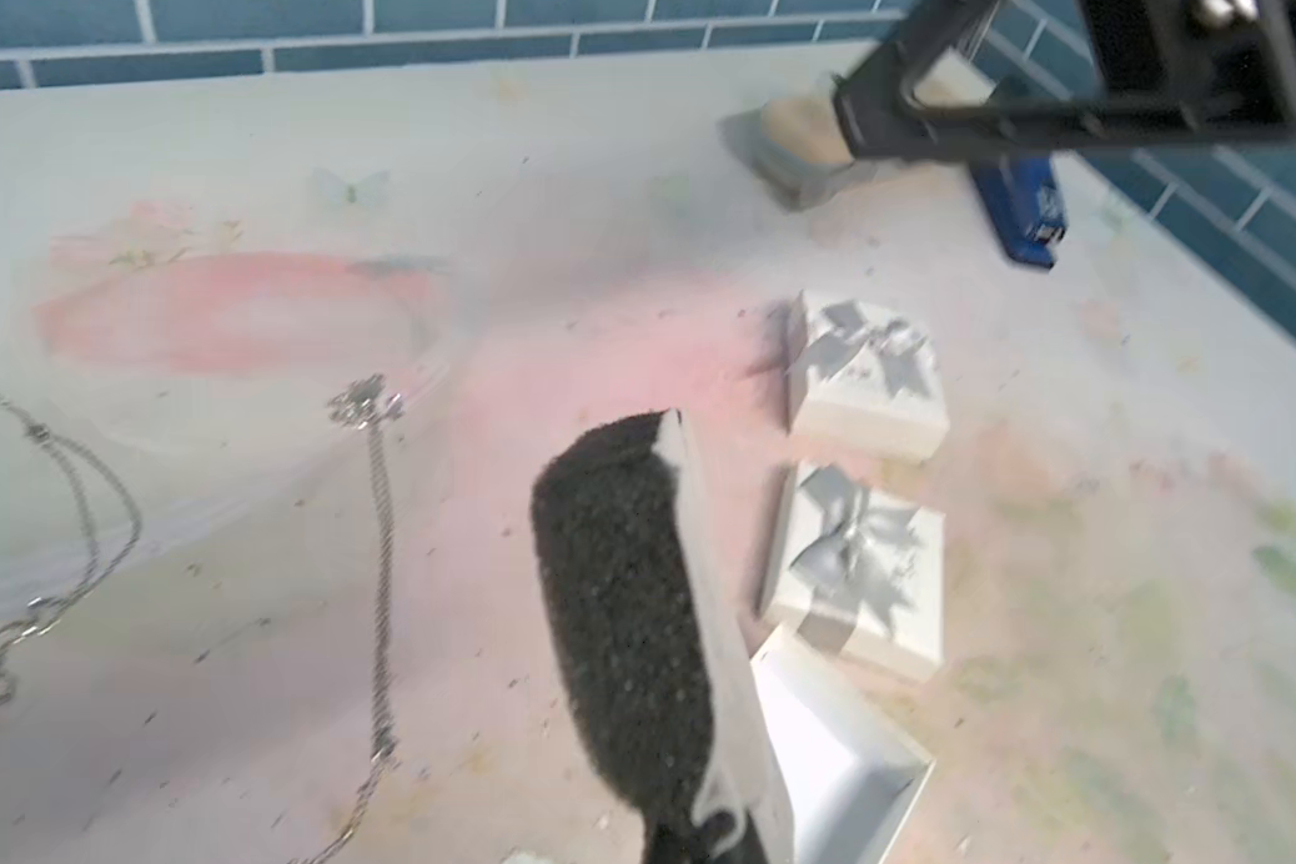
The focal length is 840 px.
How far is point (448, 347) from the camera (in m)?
0.41
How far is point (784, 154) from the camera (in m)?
0.55
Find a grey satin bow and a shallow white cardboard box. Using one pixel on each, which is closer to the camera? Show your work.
Grey satin bow: pixel (842, 561), depth ≈ 35.8 cm
Shallow white cardboard box: pixel (849, 764), depth ≈ 32.5 cm
Compare the depths: 32.5 < 35.8
Answer: shallow white cardboard box
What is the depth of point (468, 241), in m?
0.46
